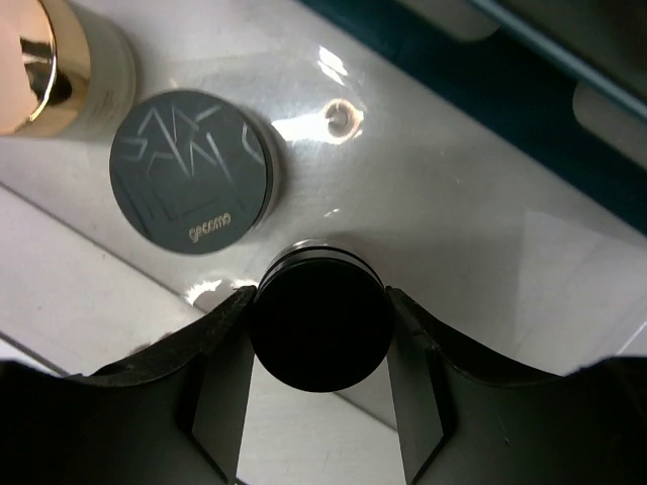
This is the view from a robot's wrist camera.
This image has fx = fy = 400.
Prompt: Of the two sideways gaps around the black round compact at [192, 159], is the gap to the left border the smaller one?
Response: Yes.

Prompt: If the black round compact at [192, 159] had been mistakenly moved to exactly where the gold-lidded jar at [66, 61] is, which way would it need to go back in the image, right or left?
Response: Right.

